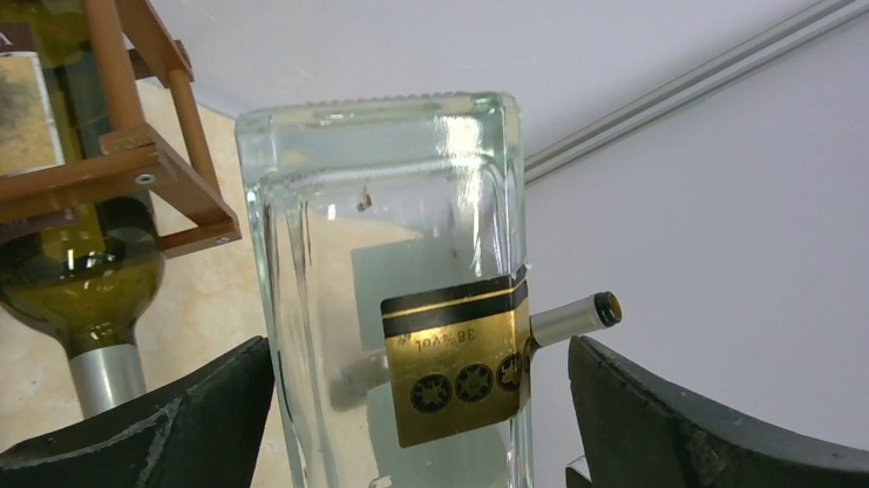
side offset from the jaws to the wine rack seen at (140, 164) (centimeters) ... 11 left
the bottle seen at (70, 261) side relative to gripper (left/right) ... left
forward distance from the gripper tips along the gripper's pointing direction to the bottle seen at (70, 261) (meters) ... 0.07
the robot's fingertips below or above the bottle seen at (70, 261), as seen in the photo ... below
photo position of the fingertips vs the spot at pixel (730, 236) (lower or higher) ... lower
